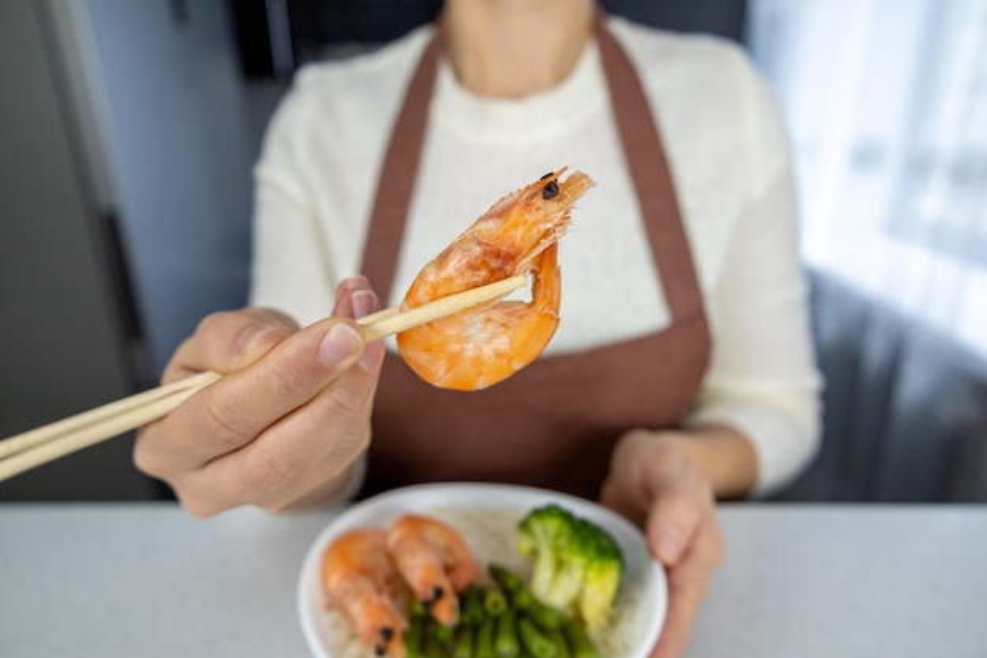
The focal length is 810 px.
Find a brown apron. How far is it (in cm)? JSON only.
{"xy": [552, 388], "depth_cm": 60.4}
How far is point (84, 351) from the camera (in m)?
0.901
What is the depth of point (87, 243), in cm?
86.9
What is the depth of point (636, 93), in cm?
64.3
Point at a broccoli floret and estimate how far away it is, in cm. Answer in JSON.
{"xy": [571, 562], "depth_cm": 42.1}
